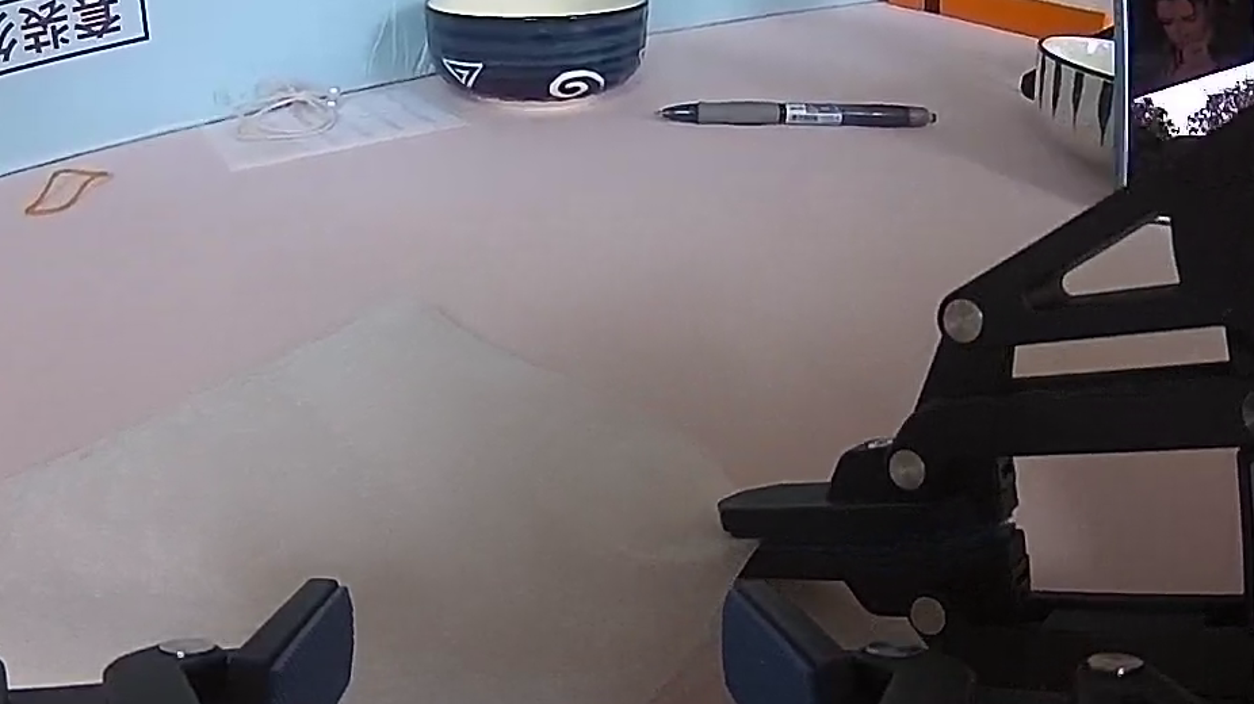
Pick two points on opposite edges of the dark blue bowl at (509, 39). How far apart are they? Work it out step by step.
Actual size ≈ 10.5 cm
Edges: (428, 41), (643, 41)
Apparent size = 643 − 428 = 215 px
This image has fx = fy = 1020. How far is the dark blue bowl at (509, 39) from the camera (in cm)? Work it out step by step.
Depth = focal length × actual size / apparent size = 1020 × 10.5 / 215 = 49.8 cm
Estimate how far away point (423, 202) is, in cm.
39.0
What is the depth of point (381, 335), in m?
0.297
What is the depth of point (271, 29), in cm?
50.0
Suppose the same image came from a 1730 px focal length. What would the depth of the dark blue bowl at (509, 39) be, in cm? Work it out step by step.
Depth = focal length × actual size / apparent size = 1730 × 10.5 / 215 = 84.5 cm
